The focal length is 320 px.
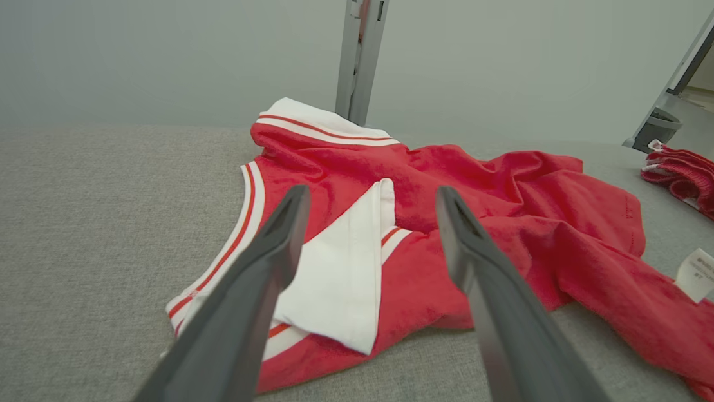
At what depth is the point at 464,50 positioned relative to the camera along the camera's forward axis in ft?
2.17

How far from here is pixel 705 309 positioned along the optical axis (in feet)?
0.64

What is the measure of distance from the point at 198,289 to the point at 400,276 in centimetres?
12.0

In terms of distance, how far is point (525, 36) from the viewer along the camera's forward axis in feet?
2.21

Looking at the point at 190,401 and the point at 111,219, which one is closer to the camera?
the point at 190,401

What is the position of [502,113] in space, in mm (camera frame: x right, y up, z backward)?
(382, 231, -795)

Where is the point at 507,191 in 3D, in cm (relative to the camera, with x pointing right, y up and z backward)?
(13.8, 0.9, -28.3)

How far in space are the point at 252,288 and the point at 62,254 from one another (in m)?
0.21

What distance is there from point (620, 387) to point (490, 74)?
68.9 centimetres

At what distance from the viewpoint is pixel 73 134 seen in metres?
0.32

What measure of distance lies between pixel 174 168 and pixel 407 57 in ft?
1.73

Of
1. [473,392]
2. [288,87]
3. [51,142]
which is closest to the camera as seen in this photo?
[473,392]

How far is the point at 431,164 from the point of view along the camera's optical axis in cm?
32.1

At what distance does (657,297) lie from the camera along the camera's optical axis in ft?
0.64

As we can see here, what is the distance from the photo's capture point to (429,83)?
27.22 inches

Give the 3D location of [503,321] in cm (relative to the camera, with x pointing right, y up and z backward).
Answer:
(2.9, -2.4, -6.2)

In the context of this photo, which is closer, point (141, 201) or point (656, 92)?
point (141, 201)

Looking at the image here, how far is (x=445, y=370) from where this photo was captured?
7.07 inches

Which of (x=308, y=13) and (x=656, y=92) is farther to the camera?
(x=656, y=92)

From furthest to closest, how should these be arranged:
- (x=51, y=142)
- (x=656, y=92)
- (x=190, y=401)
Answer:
(x=656, y=92)
(x=51, y=142)
(x=190, y=401)

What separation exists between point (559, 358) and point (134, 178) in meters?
0.31

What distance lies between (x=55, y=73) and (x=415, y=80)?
67.4 cm

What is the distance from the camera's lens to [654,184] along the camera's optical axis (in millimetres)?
415
